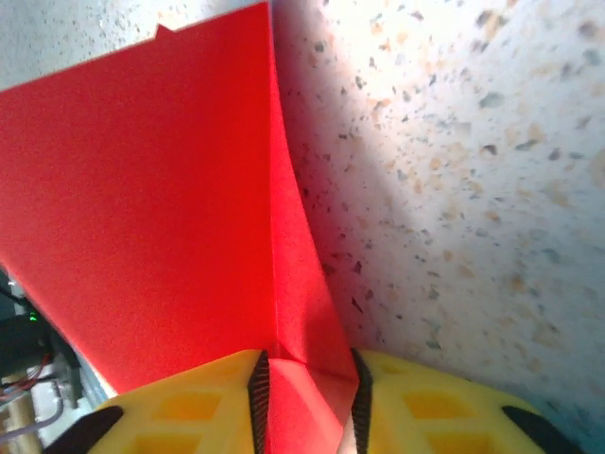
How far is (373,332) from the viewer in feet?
0.30

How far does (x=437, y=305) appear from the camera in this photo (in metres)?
0.08

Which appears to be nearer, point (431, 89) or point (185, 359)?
point (431, 89)

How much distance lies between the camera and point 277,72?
98 millimetres

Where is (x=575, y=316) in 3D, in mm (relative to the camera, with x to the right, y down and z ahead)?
(45, 14, 61)

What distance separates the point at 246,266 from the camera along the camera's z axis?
105 mm

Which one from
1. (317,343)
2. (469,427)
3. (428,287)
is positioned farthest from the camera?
(317,343)

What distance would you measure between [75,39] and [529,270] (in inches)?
9.68

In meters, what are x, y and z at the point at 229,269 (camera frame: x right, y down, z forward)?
(-0.021, 0.011, 0.104)

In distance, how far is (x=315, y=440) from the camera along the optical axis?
0.11 metres

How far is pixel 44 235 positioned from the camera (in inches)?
3.63

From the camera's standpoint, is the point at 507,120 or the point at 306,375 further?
the point at 306,375

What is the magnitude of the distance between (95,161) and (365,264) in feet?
0.23

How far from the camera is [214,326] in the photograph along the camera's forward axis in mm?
109

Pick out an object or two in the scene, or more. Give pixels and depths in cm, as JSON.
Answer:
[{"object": "paper plane", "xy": [171, 209], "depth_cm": 9.6}]

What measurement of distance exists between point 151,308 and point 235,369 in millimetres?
39

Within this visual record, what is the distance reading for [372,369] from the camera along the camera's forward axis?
0.08 meters

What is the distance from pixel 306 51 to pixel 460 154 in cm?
4.6
